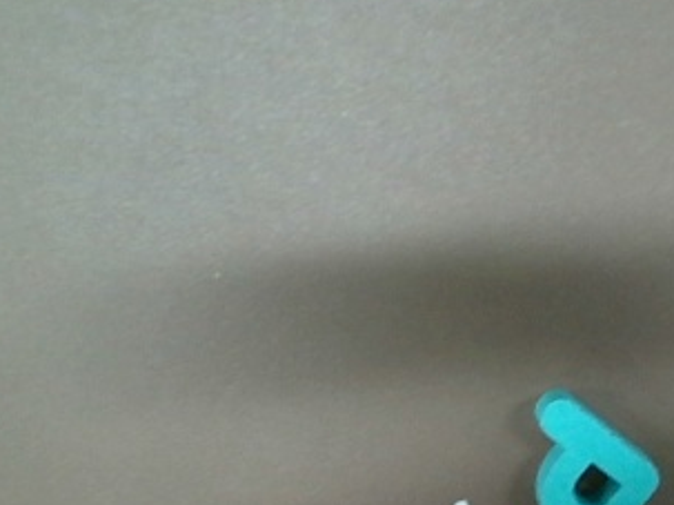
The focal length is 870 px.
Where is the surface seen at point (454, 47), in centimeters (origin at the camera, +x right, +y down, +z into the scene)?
(2.5, -4.3, 18.4)

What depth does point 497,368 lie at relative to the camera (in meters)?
0.188

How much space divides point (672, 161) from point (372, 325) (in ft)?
0.243

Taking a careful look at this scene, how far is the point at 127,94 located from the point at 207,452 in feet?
0.261

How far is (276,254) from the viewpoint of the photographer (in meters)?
0.191

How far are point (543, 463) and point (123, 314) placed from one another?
9.9 centimetres

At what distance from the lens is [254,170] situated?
0.190 meters

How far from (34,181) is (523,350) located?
11.2cm

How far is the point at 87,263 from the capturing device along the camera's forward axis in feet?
0.642

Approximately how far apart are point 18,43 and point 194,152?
4.2cm

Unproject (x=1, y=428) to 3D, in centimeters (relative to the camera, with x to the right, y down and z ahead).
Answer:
(-7.5, 4.0, 20.1)

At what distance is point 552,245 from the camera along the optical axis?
0.605 feet

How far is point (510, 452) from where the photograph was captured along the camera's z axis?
189mm

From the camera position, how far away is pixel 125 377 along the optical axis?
0.197 metres

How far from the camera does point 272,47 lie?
7.39 inches

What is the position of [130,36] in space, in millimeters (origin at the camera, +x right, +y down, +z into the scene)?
(-42, -44, 191)

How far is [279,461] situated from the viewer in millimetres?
195
